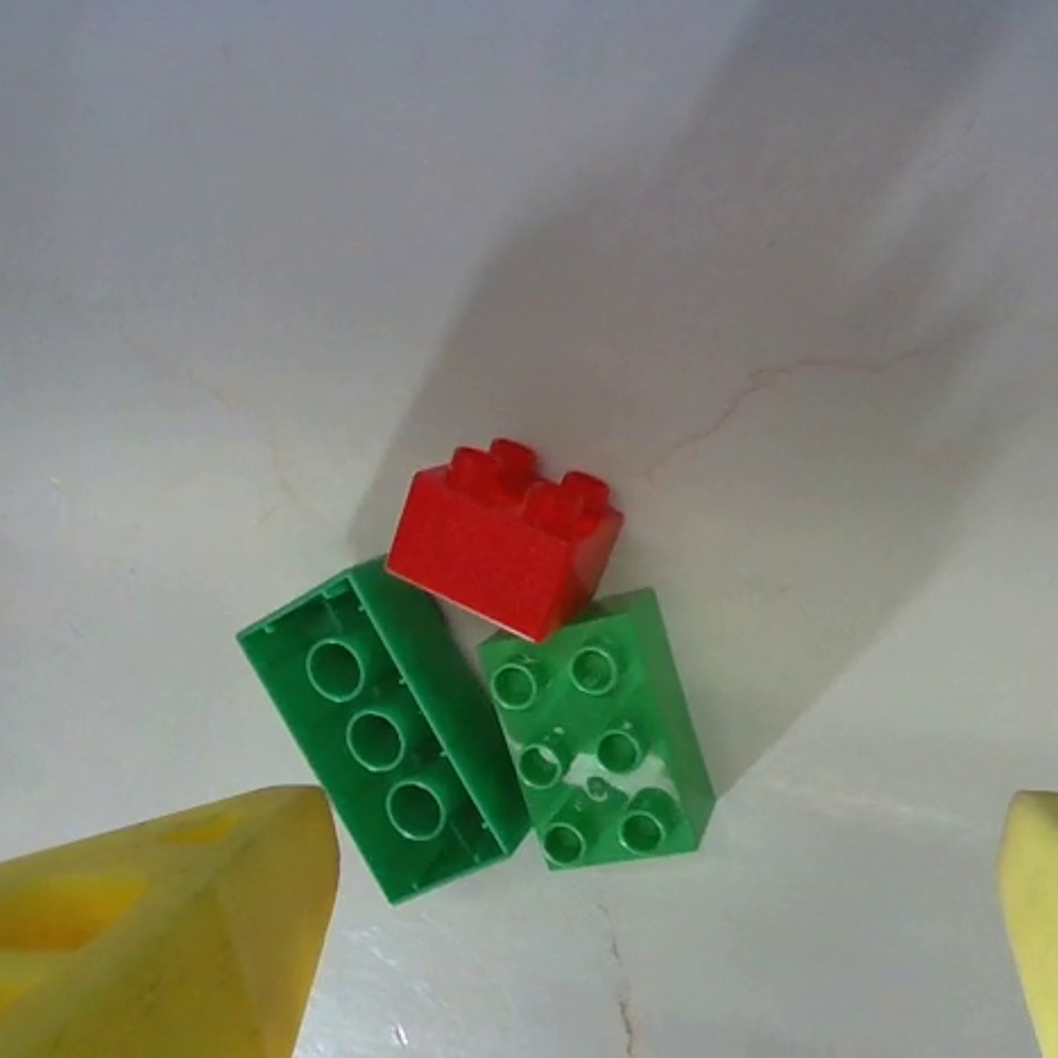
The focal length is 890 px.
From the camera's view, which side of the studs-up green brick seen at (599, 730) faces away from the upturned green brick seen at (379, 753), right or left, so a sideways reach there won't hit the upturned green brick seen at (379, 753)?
right
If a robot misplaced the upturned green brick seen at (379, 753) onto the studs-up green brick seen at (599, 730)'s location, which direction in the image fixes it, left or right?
left
